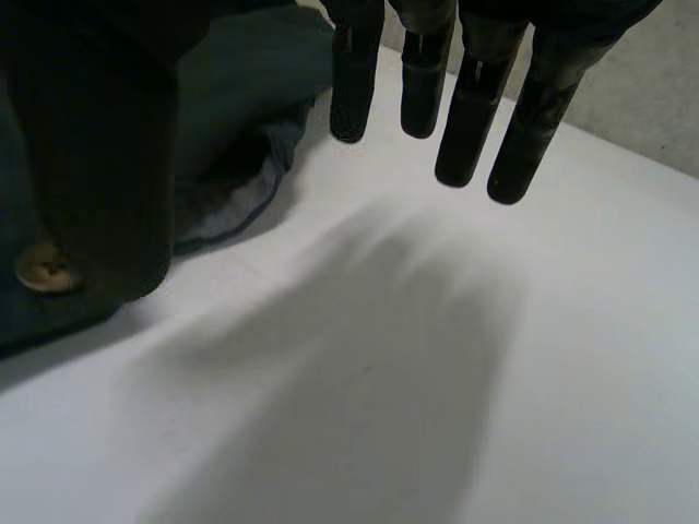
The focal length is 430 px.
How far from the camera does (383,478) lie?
0.397 feet

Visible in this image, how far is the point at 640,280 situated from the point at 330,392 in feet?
0.729

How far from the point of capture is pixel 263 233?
197 millimetres

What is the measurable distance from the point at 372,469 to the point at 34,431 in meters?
0.089

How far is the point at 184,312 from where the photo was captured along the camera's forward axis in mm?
150

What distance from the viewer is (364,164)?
28.2cm

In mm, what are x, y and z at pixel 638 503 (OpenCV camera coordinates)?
(94, 79, 137)

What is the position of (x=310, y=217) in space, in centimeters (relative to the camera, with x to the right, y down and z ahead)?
(-1.8, -2.0, 21.7)

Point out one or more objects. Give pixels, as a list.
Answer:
- small brass button (43, 268)

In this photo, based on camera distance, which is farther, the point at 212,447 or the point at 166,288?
the point at 166,288

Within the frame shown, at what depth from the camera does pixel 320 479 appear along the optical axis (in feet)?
0.383

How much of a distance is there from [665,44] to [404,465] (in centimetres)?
59.0

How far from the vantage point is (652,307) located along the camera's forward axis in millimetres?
238

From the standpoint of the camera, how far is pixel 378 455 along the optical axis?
126 mm

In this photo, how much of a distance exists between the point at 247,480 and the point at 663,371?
18.8 centimetres

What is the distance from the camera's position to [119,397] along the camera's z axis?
4.73 inches

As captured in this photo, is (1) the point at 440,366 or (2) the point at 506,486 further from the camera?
(1) the point at 440,366

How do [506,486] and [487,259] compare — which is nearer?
[506,486]
